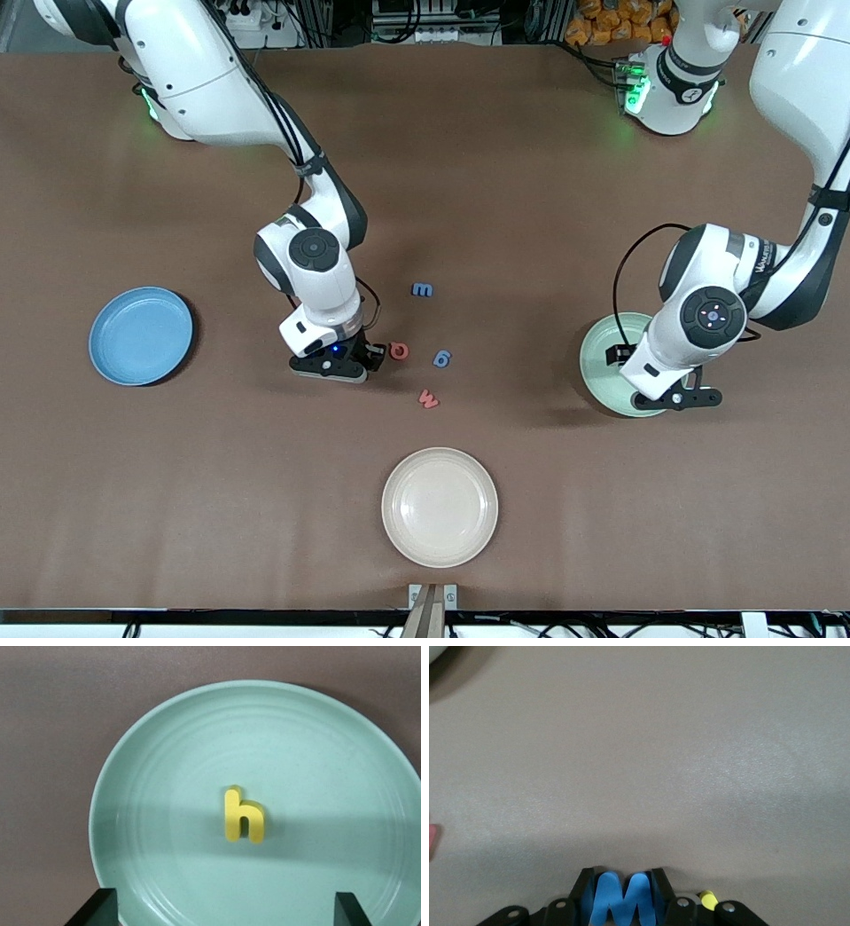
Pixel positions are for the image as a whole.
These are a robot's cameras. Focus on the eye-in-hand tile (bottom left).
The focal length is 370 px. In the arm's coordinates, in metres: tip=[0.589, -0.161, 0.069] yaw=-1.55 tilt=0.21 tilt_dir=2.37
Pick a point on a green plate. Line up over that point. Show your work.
Green plate: pixel (163, 766)
Spot straight below the gripper: (250, 843)
Offset right in the image ≈ -0.053 m
Offset up in the image ≈ 0.049 m
Image right, in the arm's axes = (cos(yaw), sin(yaw)) = (cos(-1.55), sin(-1.55)) = (0.021, -1.000)
Image up, in the arm's axes = (-sin(yaw), cos(yaw)) = (1.000, 0.021)
Move = offset right × image right + offset up × image up = -0.053 × (0.021, -1.000) + 0.049 × (1.000, 0.021) = (0.048, 0.054) m
Goal = tip + move = (0.589, -0.161) + (0.048, 0.054) = (0.637, -0.107) m
Length of the move = √(0.048² + 0.054²) = 0.072 m
Already lined up (within 0.02 m)? 0.072 ≥ 0.02, so no
